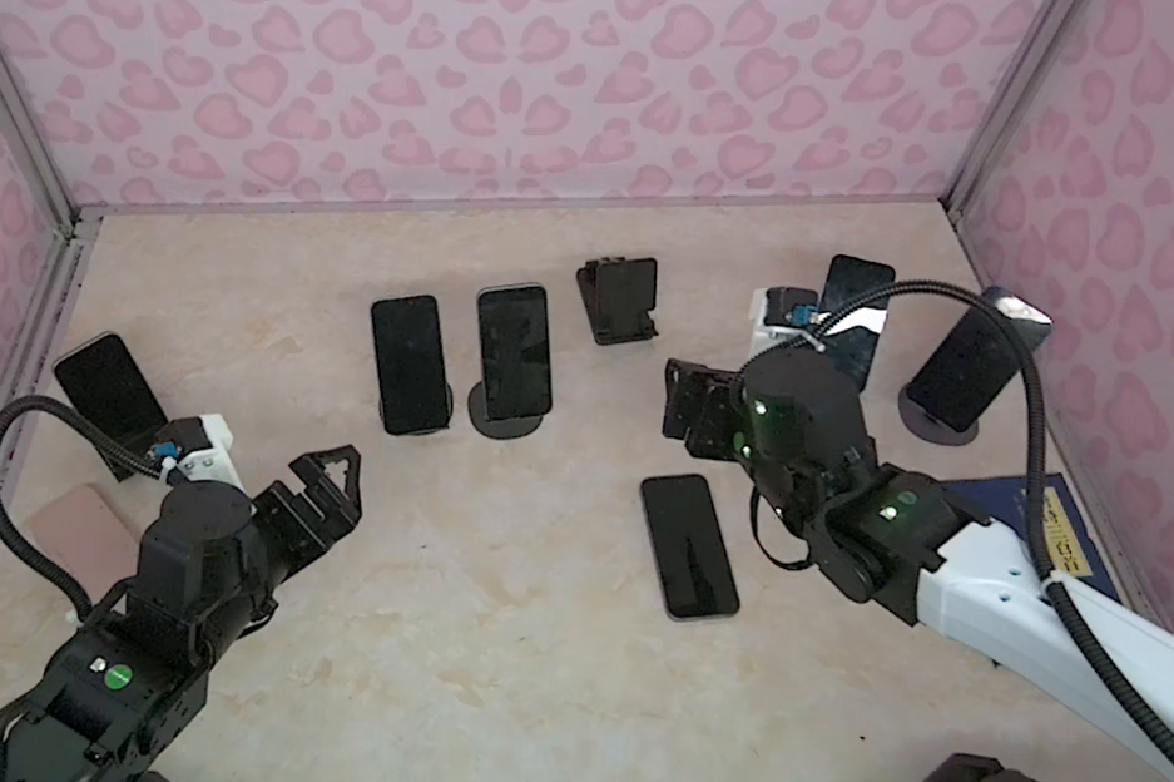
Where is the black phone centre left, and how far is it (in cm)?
(411, 366), 96.8 cm
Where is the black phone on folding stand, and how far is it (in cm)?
(680, 533), 93.6 cm
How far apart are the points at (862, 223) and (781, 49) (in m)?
0.275
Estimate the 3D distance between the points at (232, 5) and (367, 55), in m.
0.159
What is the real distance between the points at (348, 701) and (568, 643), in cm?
20.7
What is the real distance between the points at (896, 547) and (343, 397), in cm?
62.6
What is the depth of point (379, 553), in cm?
93.5
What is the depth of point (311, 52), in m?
1.084
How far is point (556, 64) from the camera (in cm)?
110.0
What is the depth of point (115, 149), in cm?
118.6
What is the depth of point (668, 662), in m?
0.861
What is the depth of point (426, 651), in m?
0.867
